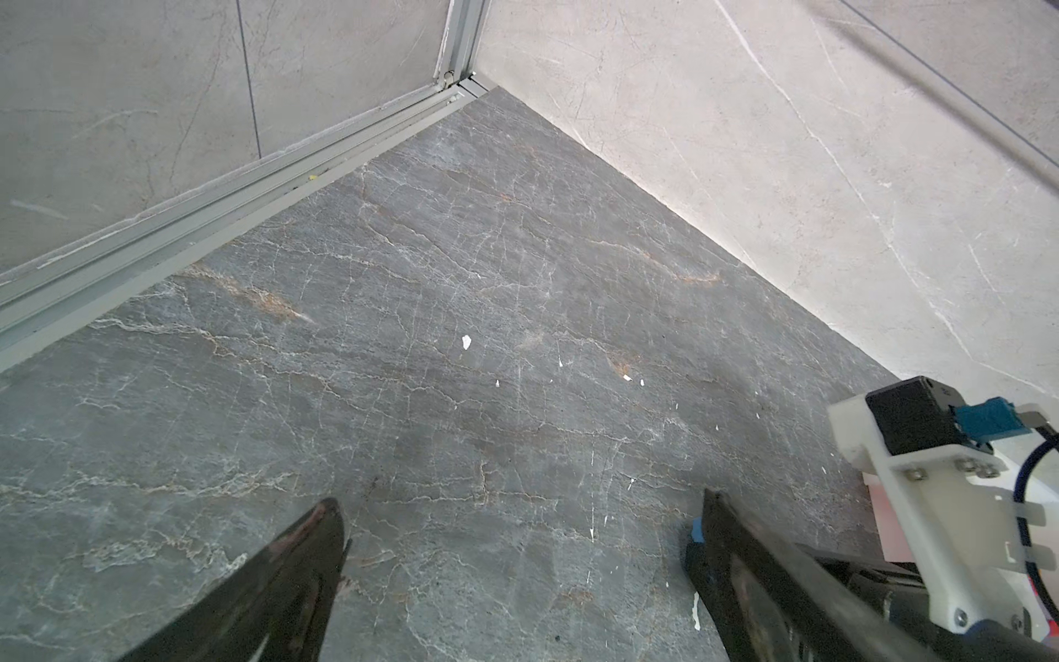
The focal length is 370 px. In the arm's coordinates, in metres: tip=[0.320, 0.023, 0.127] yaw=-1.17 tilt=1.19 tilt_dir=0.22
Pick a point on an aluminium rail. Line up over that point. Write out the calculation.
Aluminium rail: at (171, 229)
Spot straight below the gripper: (430, 581)
Offset right in the picture ≈ -0.206 m
Offset up in the picture ≈ 0.195 m
Picture right, in the arm's axes = (cos(yaw), sin(yaw)) = (cos(-1.17), sin(-1.17)) = (0.390, -0.921)
Picture up, in the arm's axes = (-sin(yaw), cos(yaw)) = (0.921, 0.390)
Move = offset right * picture right + offset up * picture up = -0.206 * (0.390, -0.921) + 0.195 * (0.921, 0.390) = (0.099, 0.266) m
Goal = tip + move = (0.320, 0.023) + (0.099, 0.266) = (0.419, 0.289) m
Length of the move = sqrt(0.099^2 + 0.266^2) = 0.284 m
Already lined up (within 0.02 m)? 0.284 >= 0.02, so no
